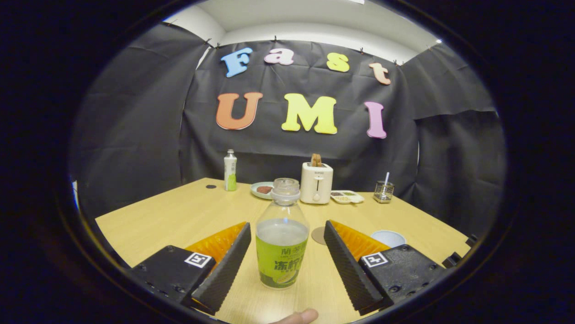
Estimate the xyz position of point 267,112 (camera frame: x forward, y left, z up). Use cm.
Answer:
(86.1, 12.3, 35.2)

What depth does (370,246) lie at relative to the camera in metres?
0.08

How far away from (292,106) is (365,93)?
1.854 feet

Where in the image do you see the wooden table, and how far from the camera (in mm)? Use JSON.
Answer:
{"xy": [175, 217], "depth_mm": 302}

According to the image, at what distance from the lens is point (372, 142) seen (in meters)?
0.84

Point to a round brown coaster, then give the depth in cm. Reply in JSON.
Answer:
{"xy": [318, 236], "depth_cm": 33.3}

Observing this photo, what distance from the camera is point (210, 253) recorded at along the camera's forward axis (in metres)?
0.08

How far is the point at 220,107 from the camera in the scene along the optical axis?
83.9 cm

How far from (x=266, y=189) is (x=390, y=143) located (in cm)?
88.9

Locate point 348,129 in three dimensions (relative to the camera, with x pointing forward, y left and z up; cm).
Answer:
(84.9, -37.7, 23.3)

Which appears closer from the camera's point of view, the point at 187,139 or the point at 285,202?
the point at 285,202

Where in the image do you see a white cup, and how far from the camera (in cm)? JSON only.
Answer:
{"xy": [387, 237], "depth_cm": 18.9}

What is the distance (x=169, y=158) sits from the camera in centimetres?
69.2

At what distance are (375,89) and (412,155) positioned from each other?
25.77 inches

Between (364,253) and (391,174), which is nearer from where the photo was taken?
(364,253)

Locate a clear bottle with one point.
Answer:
(281,236)

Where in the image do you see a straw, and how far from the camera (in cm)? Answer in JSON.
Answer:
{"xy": [387, 177], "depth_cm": 63.2}

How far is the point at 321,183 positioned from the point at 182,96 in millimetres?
1071

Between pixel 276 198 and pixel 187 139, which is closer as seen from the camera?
pixel 276 198

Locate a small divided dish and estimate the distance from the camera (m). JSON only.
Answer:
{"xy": [346, 197], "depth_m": 0.630}

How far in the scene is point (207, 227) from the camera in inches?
11.97

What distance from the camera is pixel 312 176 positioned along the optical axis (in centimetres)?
56.1

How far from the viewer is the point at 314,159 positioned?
67.0 cm
